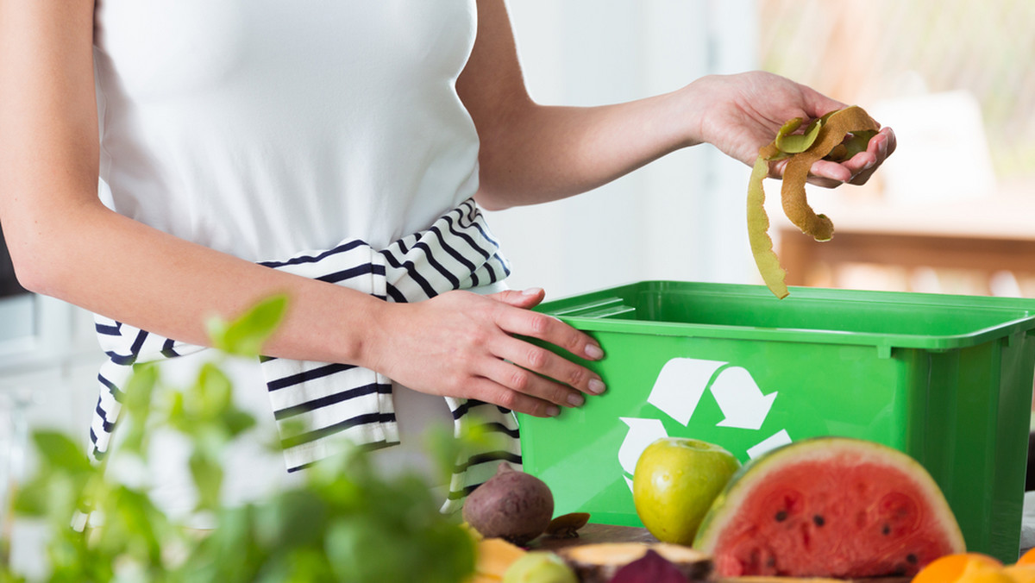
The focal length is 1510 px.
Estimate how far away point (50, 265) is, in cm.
116.0
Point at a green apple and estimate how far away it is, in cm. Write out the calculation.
Pixel: (679, 485)
Opposite edges: (649, 530), (707, 442)
Size in pixels = sqrt((707 - 649)**2 + (530 - 442)**2) = 105 px
True size ~ 7.0 cm
Depth = focal length * true size / size in pixels = 1510 * 7.0 / 105 = 100.7 cm
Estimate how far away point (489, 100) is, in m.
1.562
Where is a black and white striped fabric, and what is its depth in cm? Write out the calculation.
Pixel: (335, 382)
Opposite edges: (97, 410), (506, 273)
Size in pixels = sqrt((506 - 97)**2 + (410 - 273)**2) = 431 px
True size ~ 35.7 cm
Depth = focal length * true size / size in pixels = 1510 * 35.7 / 431 = 125.1 cm
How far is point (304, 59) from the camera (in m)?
1.254
